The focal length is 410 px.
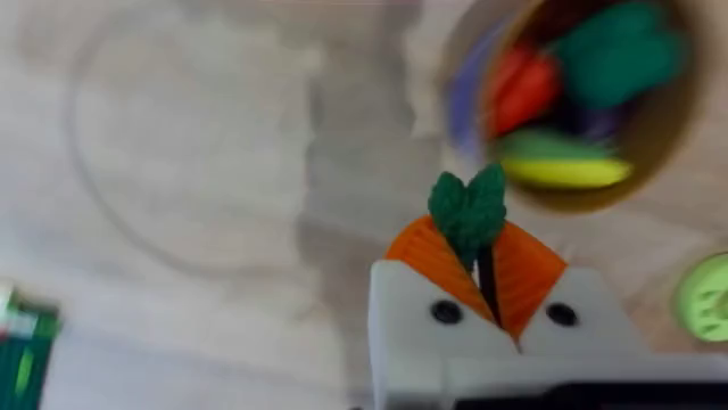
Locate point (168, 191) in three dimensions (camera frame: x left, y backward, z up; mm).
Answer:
(151, -325, 14)

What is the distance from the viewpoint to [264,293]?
359mm

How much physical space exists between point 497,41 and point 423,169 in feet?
0.419

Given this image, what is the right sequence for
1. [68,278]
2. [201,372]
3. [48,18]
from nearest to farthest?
[48,18], [68,278], [201,372]

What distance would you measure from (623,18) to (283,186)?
25.0 centimetres

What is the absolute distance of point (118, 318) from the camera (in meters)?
0.348

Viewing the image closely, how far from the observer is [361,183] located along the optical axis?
0.342m

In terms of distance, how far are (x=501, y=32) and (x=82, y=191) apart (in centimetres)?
31.8

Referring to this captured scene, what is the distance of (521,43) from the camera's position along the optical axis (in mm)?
264

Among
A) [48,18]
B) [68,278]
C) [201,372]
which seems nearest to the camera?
[48,18]

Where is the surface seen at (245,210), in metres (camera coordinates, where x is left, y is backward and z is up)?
(0.094, -0.336, -0.001)

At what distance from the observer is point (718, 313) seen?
1.339 feet

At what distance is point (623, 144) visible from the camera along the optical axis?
0.291m

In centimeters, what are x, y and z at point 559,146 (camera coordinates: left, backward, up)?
(-13.0, -27.1, 4.1)

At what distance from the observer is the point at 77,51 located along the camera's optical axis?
0.289 m

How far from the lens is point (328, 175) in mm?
337

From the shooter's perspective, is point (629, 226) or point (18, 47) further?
point (629, 226)

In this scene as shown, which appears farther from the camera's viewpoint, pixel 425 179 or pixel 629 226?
pixel 629 226

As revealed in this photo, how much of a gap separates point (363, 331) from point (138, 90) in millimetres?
270

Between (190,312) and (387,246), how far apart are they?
17.8 cm

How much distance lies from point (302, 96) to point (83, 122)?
0.526ft

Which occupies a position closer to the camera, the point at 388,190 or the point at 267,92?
the point at 267,92

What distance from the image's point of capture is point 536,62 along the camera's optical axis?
0.261 metres
